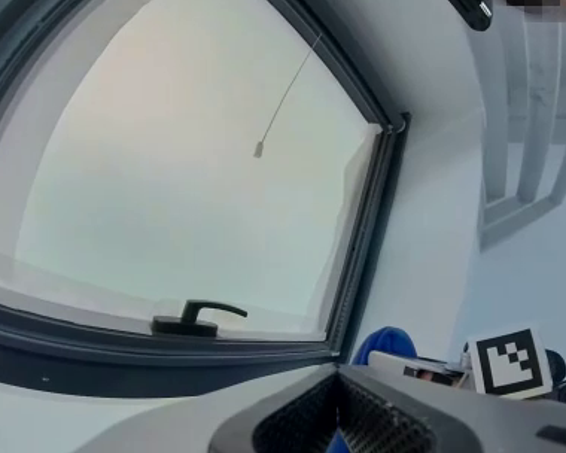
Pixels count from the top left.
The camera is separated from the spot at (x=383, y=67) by 60cm.
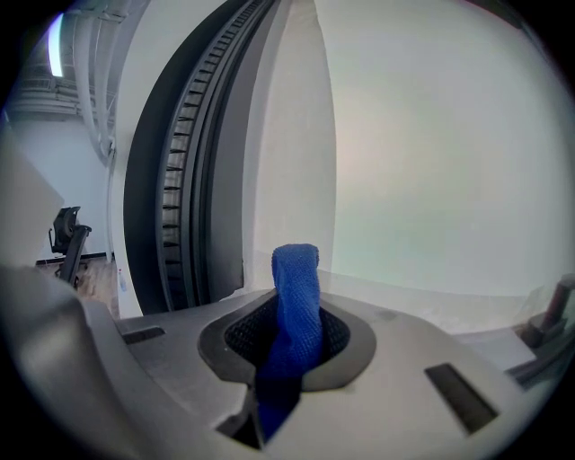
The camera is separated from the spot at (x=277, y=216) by 13cm.
